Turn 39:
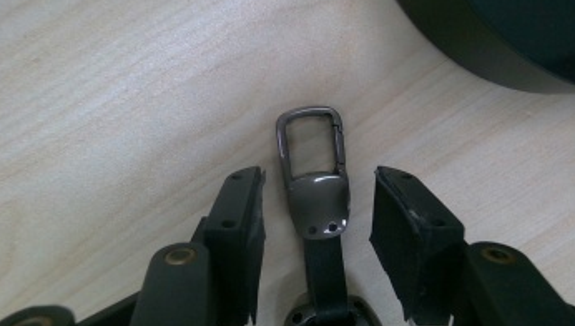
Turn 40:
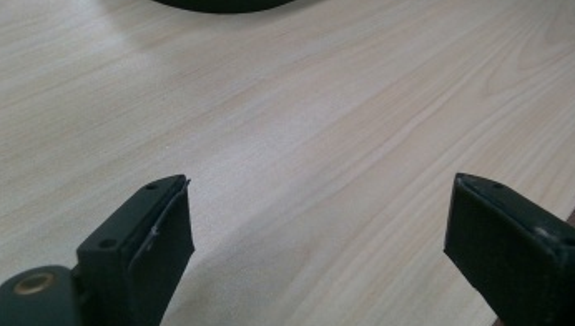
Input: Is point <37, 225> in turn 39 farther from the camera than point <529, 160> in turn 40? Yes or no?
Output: No.
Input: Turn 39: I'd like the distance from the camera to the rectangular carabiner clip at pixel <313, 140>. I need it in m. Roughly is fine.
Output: 0.12
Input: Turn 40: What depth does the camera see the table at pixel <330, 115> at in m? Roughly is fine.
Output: 0.18
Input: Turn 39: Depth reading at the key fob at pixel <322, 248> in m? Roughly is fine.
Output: 0.12
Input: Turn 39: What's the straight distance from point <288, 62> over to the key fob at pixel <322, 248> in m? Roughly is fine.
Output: 0.06
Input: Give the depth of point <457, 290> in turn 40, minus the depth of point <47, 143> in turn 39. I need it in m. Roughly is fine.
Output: 0.04
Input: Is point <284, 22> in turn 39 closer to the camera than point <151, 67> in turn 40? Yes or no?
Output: Yes.
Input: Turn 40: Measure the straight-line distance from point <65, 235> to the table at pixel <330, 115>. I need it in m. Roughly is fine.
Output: 0.12
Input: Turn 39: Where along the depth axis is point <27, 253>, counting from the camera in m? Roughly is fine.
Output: 0.12
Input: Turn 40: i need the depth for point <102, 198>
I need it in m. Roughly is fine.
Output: 0.14
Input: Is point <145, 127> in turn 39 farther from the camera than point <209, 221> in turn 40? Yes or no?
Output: No.
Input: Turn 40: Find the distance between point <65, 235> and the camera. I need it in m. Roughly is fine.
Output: 0.13
